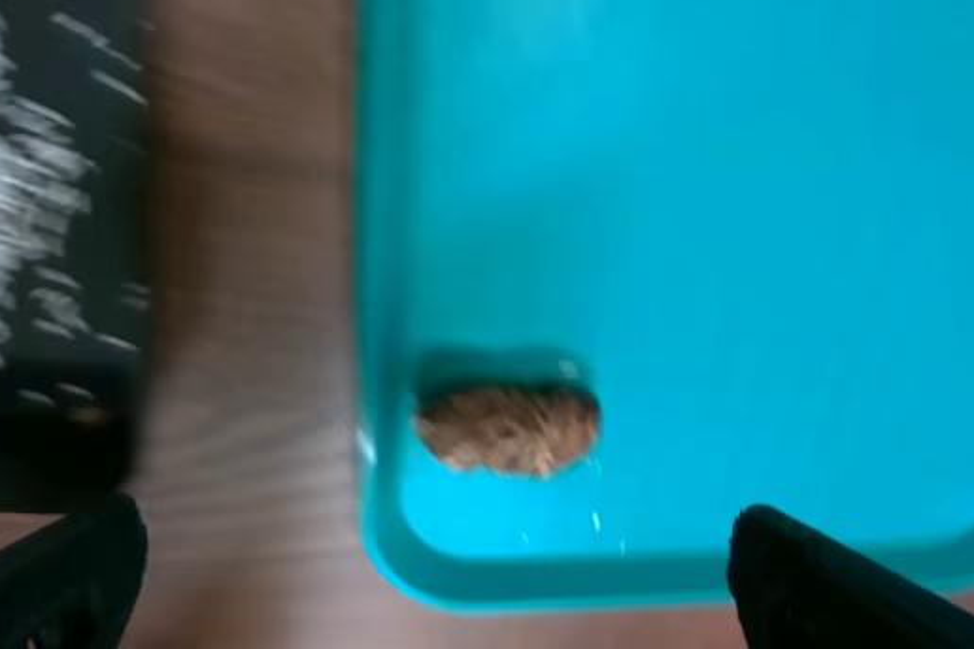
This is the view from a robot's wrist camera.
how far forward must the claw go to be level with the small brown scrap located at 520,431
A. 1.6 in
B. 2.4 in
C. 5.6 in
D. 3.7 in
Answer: D.
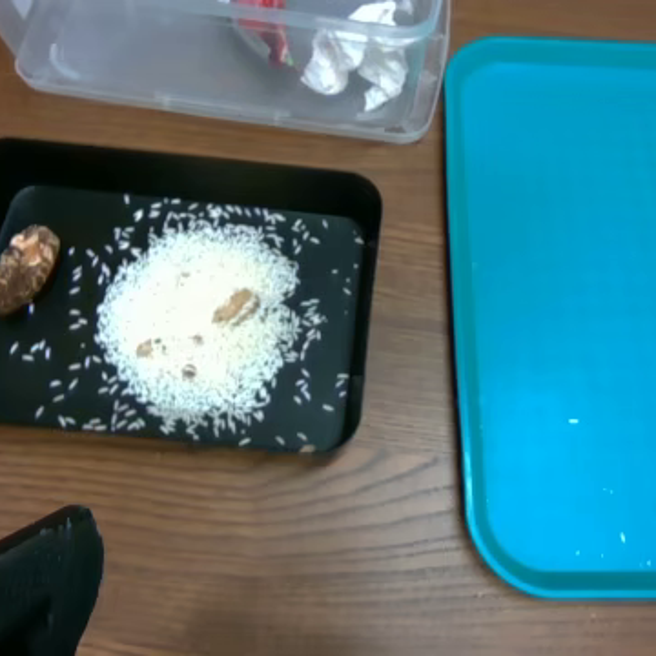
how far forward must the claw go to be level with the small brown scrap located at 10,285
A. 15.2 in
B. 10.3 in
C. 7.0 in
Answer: B.
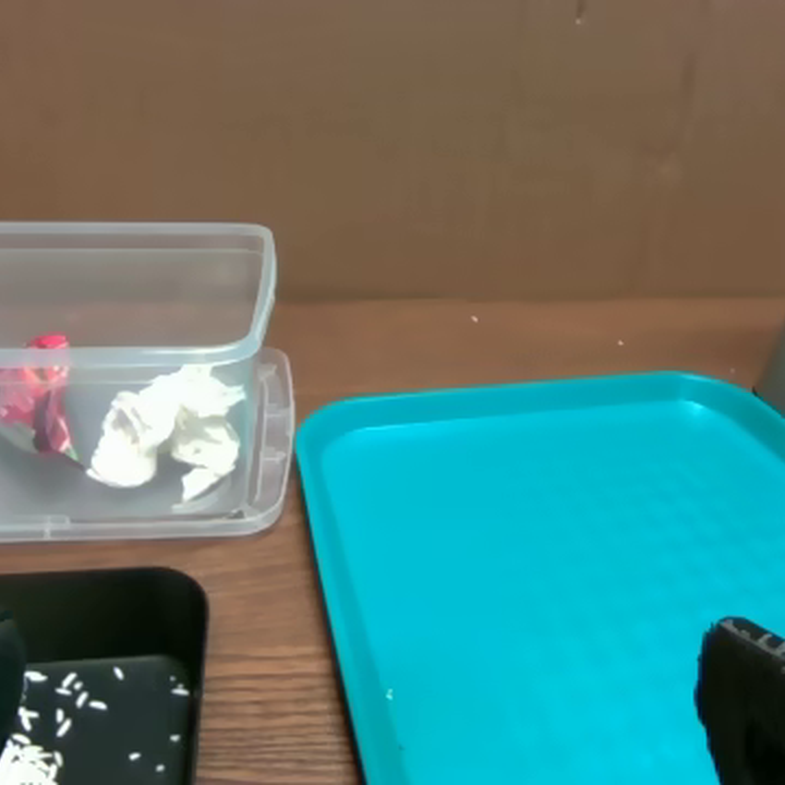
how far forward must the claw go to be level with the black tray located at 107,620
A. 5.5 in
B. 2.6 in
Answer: A.
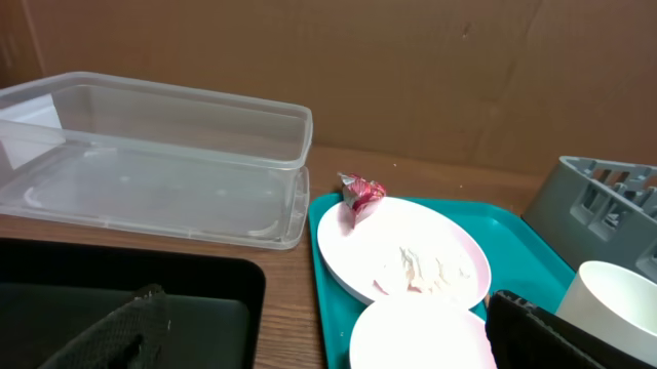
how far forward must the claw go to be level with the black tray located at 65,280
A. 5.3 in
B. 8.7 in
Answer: A.
